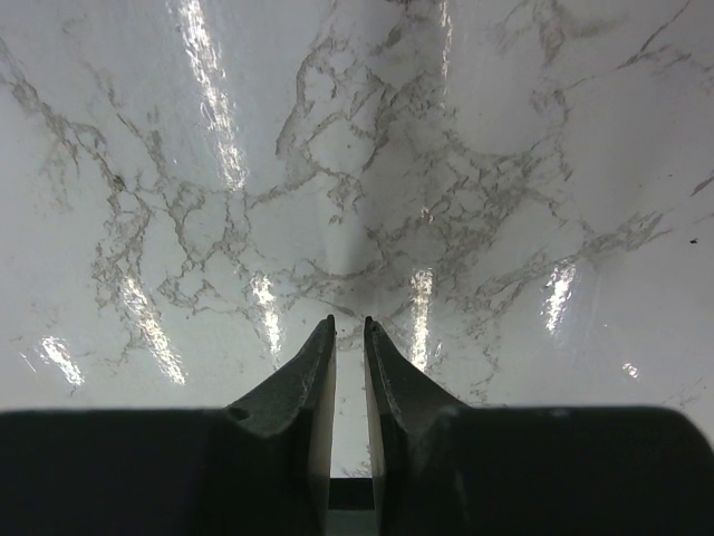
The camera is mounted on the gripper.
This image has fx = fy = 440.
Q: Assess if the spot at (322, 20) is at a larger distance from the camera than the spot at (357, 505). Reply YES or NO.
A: NO.
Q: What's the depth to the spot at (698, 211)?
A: 5.0 inches.
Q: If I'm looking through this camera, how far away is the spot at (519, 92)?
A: 4.2 inches.
